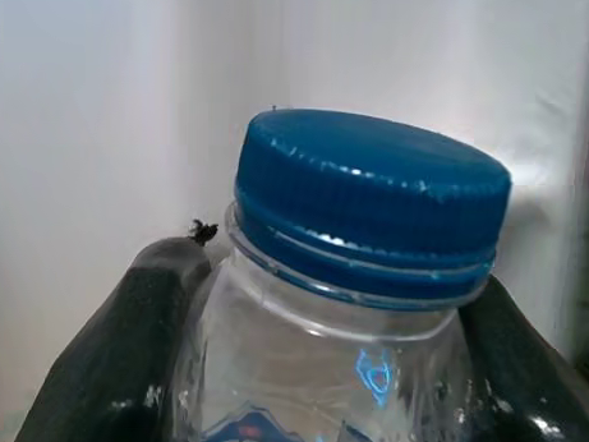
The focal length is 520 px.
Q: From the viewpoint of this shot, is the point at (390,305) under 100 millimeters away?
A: yes
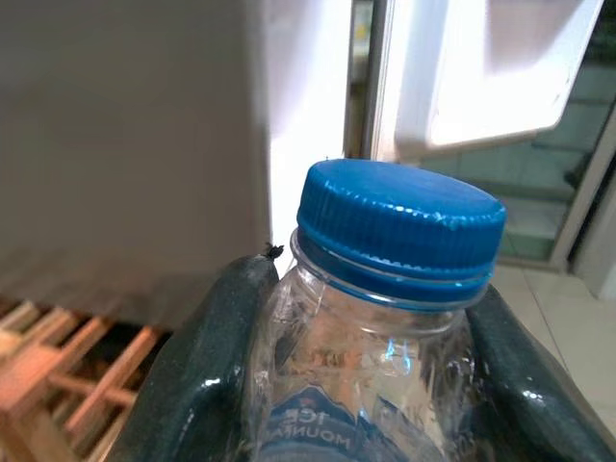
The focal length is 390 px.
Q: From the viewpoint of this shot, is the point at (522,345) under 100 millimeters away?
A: yes
